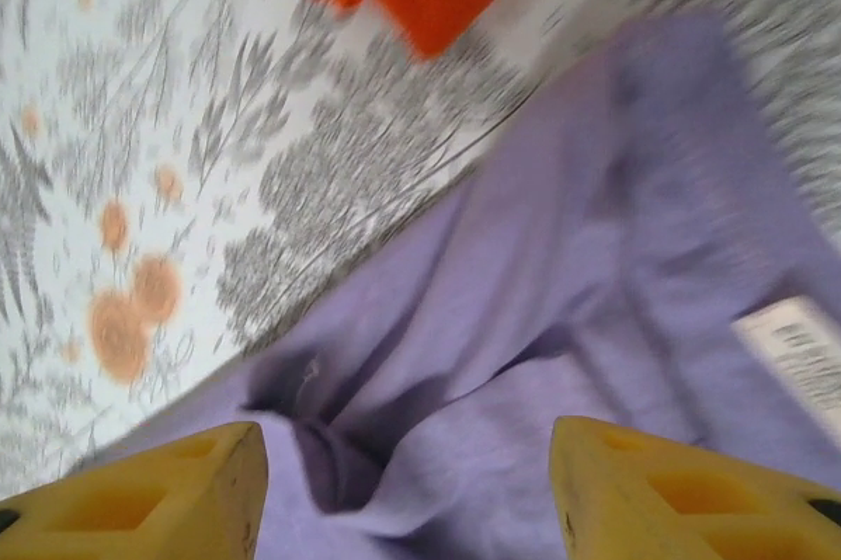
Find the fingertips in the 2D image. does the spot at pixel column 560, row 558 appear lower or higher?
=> lower
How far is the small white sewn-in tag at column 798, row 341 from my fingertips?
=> 0.107 m
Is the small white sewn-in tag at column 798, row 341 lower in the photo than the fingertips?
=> no
